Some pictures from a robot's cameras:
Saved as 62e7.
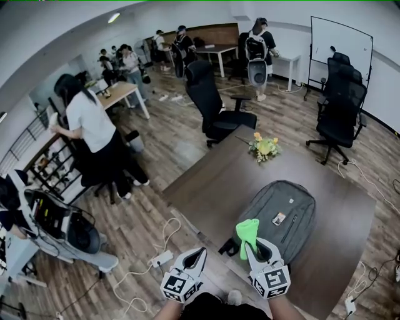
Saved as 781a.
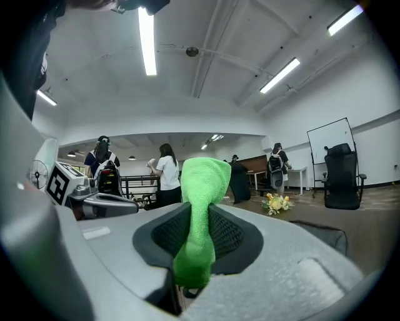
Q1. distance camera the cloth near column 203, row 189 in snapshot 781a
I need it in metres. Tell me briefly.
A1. Looks like 0.11 metres.

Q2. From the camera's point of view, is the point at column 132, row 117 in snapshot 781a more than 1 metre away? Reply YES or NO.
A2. YES

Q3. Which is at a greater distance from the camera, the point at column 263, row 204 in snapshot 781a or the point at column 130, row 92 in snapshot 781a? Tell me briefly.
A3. Probably the point at column 130, row 92 in snapshot 781a.

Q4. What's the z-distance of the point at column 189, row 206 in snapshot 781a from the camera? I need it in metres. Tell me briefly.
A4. 0.10 metres, roughly.

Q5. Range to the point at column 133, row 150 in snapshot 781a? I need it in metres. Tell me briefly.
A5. Estimated at 4.92 metres.

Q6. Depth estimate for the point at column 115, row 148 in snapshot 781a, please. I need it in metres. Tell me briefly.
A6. Somewhere near 4.60 metres.

